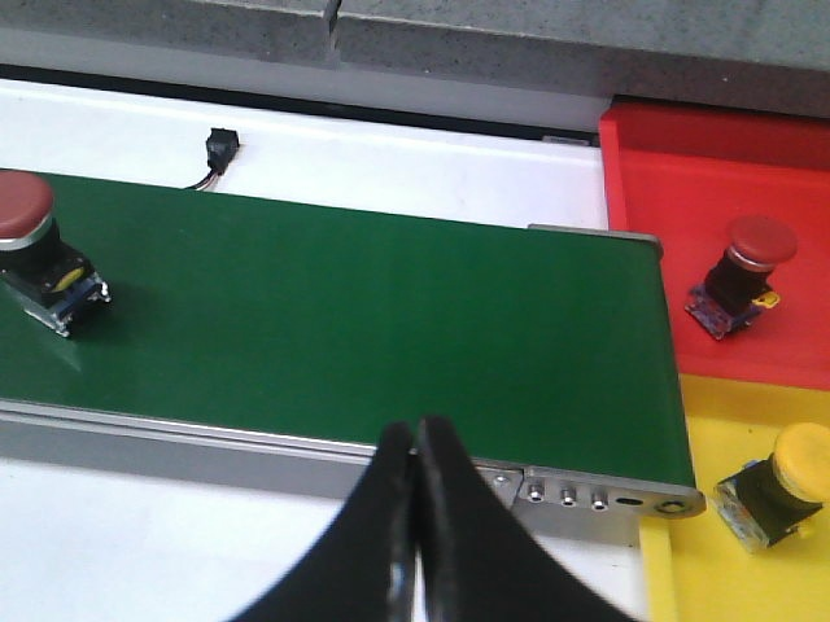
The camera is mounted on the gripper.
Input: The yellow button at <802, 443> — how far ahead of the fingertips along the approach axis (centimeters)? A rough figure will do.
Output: About 15 cm.
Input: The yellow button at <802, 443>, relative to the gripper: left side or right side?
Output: Right.
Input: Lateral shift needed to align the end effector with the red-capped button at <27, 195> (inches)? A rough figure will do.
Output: 7 in to the left.
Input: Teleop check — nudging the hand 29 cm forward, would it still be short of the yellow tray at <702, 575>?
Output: Nope.
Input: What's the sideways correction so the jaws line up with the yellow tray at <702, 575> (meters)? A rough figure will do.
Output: 0.14 m to the right.
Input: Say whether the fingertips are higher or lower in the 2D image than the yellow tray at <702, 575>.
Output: Higher.
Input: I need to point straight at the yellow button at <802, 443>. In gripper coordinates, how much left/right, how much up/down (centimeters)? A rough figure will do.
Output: 17 cm to the right; 9 cm down.
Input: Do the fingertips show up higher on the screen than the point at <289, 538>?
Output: Yep.
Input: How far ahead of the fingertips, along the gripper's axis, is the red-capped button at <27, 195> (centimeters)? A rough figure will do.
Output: About 17 cm.
